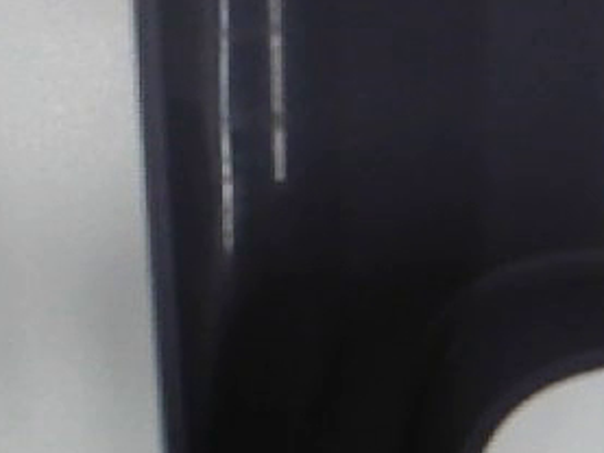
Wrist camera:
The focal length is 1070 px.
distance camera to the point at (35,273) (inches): 6
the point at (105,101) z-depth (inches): 6
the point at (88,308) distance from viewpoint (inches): 7
